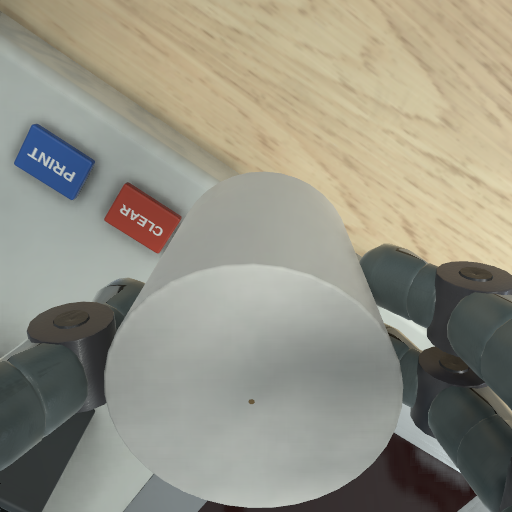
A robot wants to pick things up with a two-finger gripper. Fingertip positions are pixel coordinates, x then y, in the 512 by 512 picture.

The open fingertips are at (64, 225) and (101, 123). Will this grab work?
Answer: Yes

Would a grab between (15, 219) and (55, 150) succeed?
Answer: No

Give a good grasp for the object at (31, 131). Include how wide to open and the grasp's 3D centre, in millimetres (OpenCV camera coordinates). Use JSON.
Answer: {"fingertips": [[38, 198], [76, 123]], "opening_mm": 49, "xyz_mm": [-108, -51, 254]}

